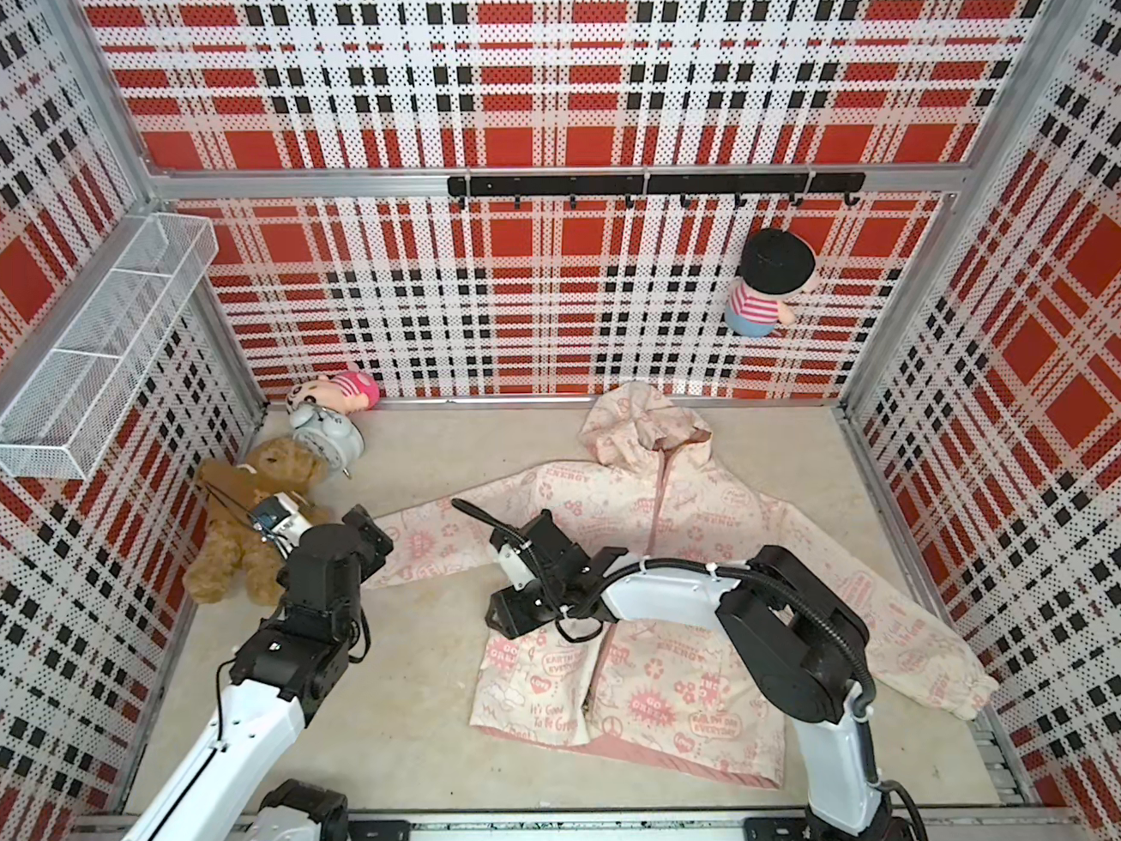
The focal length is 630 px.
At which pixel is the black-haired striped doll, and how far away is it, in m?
(774, 263), 0.942 m
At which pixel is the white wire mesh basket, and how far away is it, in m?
(51, 426), 0.693 m
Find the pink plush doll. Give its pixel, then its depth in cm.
(346, 391), 117.7 cm
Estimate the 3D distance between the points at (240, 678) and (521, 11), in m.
0.804
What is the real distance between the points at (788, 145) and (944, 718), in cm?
82.2
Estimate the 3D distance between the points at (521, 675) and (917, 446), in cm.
78.0
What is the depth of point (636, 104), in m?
0.851
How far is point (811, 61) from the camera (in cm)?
81.0
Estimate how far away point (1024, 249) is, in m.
0.847
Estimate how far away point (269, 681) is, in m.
0.537
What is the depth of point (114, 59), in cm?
80.6
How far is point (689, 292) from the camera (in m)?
1.108
